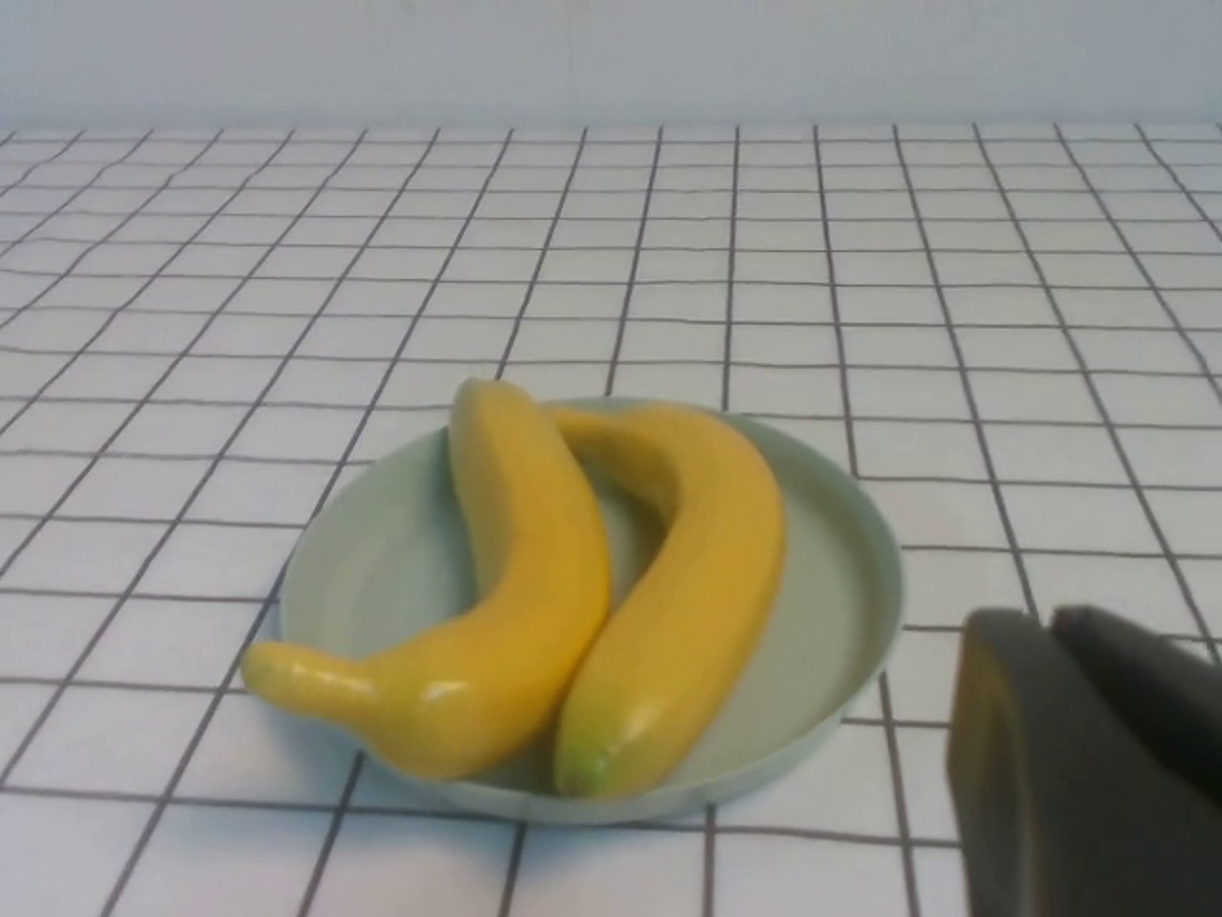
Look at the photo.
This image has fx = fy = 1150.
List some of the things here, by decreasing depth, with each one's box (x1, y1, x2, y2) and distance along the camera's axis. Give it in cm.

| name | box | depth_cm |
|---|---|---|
| light green plate | [281, 415, 903, 823] | 41.0 |
| yellow banana | [552, 403, 787, 797] | 30.7 |
| yellow banana | [242, 380, 611, 779] | 29.2 |

